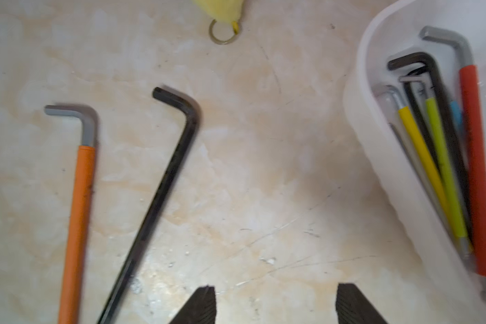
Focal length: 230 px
To face the hex key @ <162, 95> head-on, the hand should translate 10cm left and 5cm up.
The along-axis distance from the fingertips to the hex key @ <162, 95> works out to 15cm.
